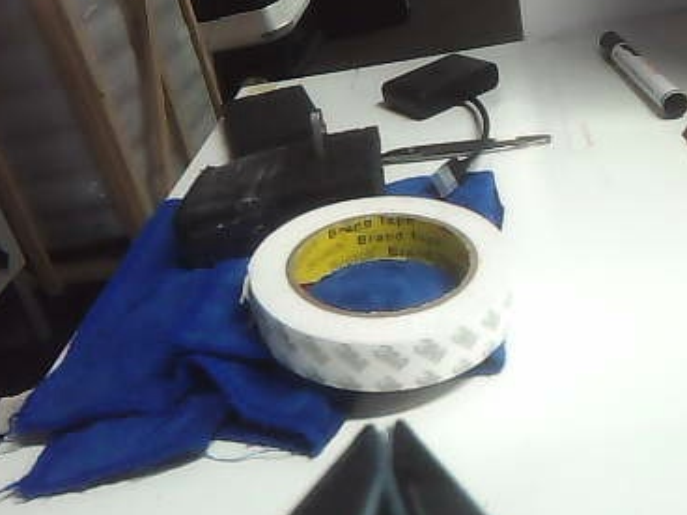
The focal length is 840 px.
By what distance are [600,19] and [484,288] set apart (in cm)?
43.4

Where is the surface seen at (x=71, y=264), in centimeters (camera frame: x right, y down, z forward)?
(-76.5, 1.8, 243.5)

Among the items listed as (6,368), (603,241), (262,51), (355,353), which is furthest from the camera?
(262,51)

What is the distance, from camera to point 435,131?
57.9 centimetres

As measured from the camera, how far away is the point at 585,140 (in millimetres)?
515

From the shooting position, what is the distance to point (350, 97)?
666mm

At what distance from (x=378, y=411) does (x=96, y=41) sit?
1.954 meters

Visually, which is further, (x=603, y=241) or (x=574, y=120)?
(x=574, y=120)

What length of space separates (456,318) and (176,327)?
14.2 cm

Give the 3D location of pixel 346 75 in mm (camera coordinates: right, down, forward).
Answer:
(2, -154, 714)

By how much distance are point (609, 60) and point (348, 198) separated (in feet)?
0.876

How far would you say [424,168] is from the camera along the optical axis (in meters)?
0.534

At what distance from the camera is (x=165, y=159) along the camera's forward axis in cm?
247.3

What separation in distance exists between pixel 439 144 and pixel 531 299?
0.591ft

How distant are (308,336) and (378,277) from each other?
64 millimetres

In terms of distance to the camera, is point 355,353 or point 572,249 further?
point 572,249

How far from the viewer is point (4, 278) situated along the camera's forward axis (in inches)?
85.90

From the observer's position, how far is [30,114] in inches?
87.23

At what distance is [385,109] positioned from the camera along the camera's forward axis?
63.2cm

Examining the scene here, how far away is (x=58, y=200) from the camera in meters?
2.383

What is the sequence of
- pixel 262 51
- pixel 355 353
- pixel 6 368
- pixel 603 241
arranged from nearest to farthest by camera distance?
pixel 355 353 < pixel 603 241 < pixel 6 368 < pixel 262 51

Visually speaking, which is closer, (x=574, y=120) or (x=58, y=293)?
(x=574, y=120)

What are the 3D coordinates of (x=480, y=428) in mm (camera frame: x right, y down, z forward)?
(55, 68, 339)
